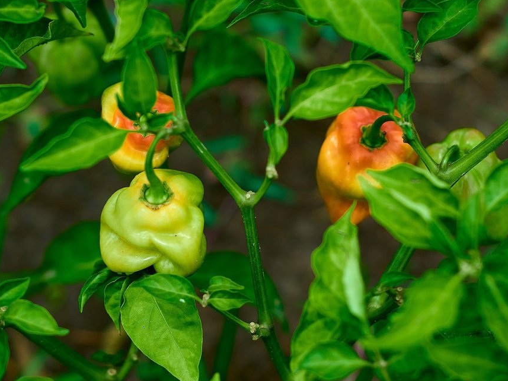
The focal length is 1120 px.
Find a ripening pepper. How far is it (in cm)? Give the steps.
Position in the image: (473, 178)
Edge pixels: (450, 132), (504, 237)
Size in pixels = √((504 - 450)² + (237 - 132)²) = 118 px
Actual size ≈ 5.5 cm
Distance from the camera = focal length · actual size / size in pixels = 1120 · 5.5 / 118 = 52.2 cm
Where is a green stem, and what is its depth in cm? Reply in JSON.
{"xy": [263, 292], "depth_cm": 49.2}
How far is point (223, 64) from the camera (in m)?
0.546
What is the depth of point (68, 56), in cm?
63.4
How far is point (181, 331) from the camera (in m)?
0.488
